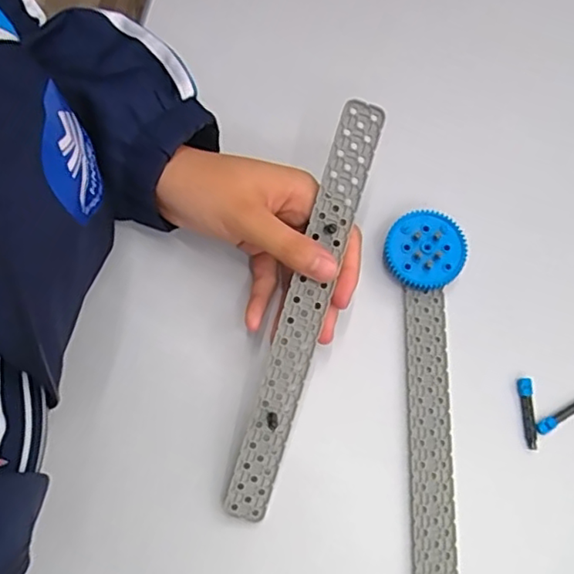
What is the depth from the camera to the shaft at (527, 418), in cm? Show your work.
Edge pixels: (523, 376), (531, 450)
True size parallel to the image plane ≈ 4.6 cm
Size in pixels = √((531 - 523)² + (450 - 376)²) = 74 px
Focal length ≈ 600 px
Distance = focal length × true size / size in pixels = 600 × 4.6 / 74 = 37.3 cm
